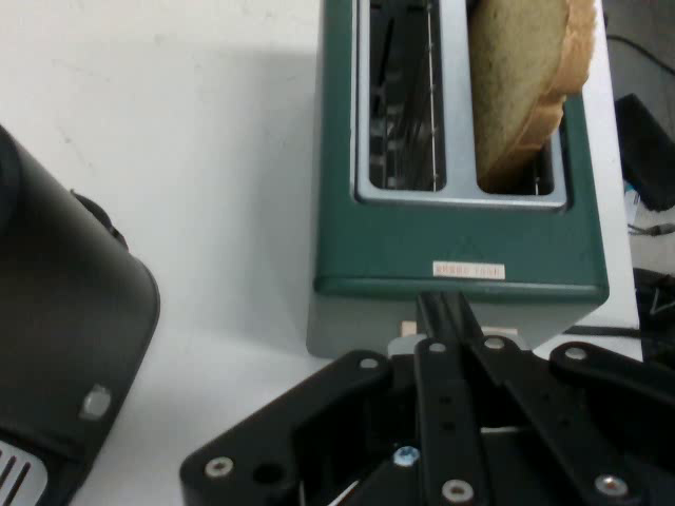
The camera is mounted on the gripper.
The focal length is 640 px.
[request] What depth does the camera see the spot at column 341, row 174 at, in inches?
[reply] 11.0 inches.
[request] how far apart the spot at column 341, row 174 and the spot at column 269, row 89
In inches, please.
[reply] 8.9 inches.
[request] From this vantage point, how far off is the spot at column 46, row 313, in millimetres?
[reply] 274 millimetres.
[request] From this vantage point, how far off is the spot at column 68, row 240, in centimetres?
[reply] 27.6 centimetres.
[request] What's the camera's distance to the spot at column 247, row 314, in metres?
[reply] 0.415 metres.
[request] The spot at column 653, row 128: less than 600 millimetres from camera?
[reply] No.
